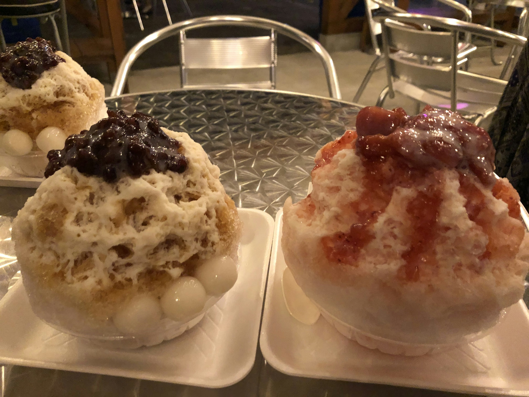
Find the depth of the metal chair at [228, 50]. (in feet) Digits only.
Answer: 4.3
If I'm looking through this camera, how far away is the curved metal chair frame at [228, 21]? (in feet) Digits only.
Answer: 4.1
